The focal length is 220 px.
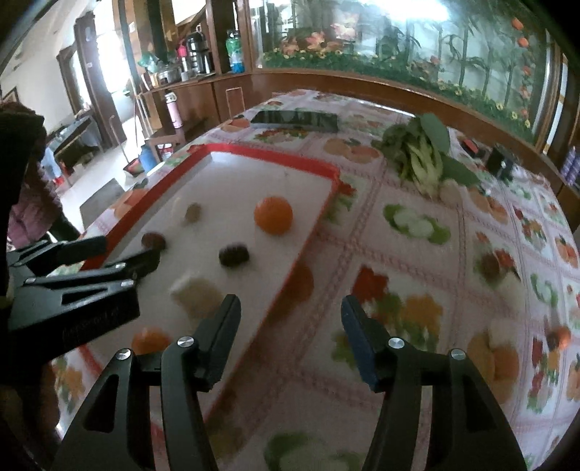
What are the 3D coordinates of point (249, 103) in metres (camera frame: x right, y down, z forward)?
(-0.243, -0.879, 1.204)

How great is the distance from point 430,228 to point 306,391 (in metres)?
0.202

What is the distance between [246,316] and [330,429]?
0.352ft

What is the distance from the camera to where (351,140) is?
1.102ft

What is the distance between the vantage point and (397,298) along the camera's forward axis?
0.546 feet

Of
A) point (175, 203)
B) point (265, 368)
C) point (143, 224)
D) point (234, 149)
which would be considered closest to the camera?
point (265, 368)

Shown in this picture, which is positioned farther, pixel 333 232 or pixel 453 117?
pixel 453 117

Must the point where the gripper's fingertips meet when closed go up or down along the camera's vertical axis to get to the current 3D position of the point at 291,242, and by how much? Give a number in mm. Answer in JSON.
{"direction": "up", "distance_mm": 35}

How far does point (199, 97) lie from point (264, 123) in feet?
3.865

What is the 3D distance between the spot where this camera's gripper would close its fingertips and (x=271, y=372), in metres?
0.058

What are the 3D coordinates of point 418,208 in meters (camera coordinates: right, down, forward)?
(0.154, -0.039, 0.229)

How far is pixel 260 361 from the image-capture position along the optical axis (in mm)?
144

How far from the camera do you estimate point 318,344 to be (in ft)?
0.491

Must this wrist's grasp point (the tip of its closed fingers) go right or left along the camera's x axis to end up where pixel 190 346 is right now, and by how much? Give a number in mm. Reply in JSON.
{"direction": "left", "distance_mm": 37}

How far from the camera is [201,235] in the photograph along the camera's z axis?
0.710ft

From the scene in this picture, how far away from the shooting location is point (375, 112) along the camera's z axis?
41.6 centimetres

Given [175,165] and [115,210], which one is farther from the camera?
[175,165]

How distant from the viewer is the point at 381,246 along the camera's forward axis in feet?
0.655

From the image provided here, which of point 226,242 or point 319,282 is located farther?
point 226,242

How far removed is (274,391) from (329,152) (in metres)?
0.304

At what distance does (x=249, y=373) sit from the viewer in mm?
138

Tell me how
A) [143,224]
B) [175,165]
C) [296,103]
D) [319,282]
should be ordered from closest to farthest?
[319,282] → [143,224] → [175,165] → [296,103]

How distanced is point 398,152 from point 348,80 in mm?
939

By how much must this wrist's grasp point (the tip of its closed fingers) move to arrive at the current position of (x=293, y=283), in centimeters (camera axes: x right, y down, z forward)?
(0.3, -0.2, 5.3)

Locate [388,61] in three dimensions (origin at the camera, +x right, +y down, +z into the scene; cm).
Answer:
(51.2, -92.3, 77.6)

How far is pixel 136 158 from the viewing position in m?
1.740

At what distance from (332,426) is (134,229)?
0.913ft
